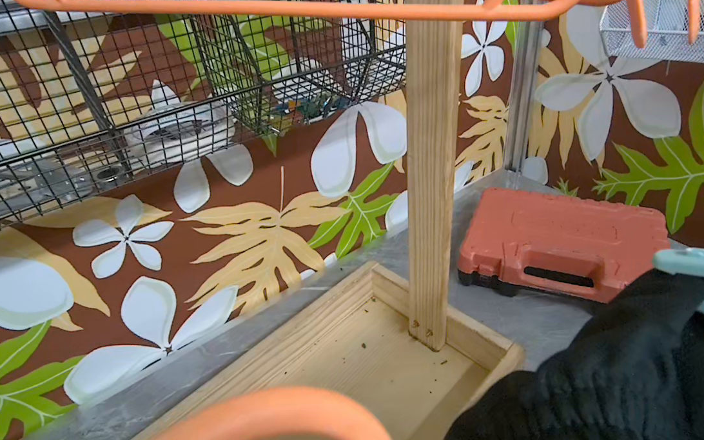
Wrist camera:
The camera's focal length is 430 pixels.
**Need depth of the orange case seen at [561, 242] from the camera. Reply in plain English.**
That's 58.1 cm.

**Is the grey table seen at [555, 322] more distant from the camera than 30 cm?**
yes

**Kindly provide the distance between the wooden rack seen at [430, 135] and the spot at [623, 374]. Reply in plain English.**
29.9 cm

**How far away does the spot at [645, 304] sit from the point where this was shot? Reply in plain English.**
13.9 cm.

